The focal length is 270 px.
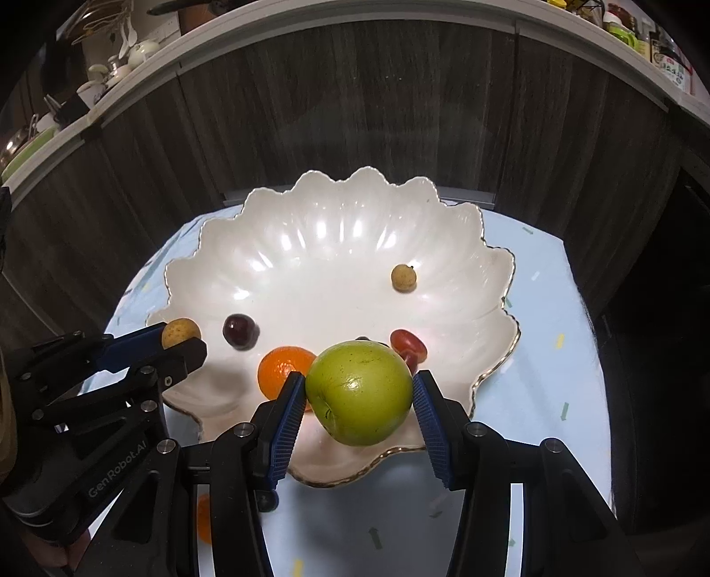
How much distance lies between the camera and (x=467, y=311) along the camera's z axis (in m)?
0.195

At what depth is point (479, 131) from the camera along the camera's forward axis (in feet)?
1.151

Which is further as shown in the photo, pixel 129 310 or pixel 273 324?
pixel 129 310

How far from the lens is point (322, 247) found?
0.933 feet

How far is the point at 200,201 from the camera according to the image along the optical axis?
22.04 inches

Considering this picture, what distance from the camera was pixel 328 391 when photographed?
10.4 cm

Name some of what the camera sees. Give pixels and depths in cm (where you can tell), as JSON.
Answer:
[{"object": "green apple", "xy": [360, 392], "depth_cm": 10.0}, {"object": "white scalloped bowl", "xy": [333, 248], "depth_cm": 28.3}, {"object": "counter", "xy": [164, 61]}]

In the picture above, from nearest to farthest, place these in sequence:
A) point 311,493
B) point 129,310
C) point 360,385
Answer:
point 360,385 < point 311,493 < point 129,310

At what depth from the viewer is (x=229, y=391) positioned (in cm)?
18.8

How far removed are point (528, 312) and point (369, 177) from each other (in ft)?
0.681

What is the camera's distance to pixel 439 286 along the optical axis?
0.231m

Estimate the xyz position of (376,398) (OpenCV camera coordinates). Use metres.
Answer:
(0.007, 0.035, 0.100)

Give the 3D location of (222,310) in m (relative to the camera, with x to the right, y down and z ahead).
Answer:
(-0.130, 0.005, 0.239)

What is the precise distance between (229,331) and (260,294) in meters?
0.061

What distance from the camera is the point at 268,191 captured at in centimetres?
26.7

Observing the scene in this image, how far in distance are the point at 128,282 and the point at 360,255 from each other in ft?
2.667

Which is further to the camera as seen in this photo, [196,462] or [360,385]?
[360,385]

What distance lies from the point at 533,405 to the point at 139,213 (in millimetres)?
996
